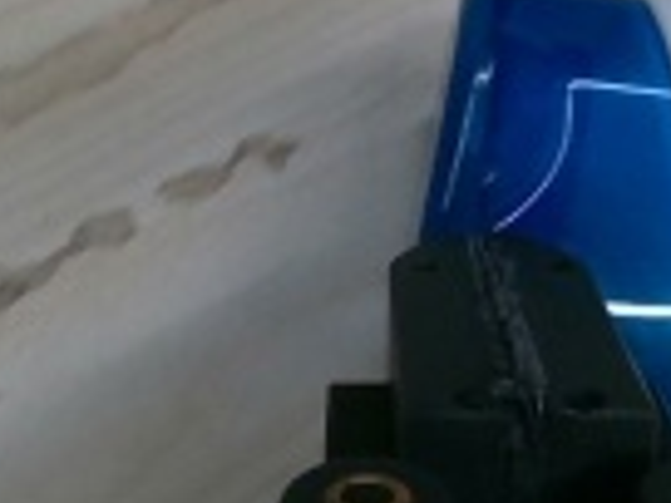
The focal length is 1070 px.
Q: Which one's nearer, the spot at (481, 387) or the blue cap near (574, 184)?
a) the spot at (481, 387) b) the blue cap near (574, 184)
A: a) the spot at (481, 387)
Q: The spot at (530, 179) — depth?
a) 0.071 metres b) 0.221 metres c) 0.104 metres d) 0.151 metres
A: c) 0.104 metres
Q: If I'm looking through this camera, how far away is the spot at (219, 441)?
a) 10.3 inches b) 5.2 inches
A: b) 5.2 inches
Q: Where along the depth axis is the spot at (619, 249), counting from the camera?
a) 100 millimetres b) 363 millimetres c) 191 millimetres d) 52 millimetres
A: a) 100 millimetres
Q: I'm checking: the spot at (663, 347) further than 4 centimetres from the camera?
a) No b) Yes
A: b) Yes
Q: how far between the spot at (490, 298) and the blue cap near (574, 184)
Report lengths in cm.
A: 1.7 centimetres
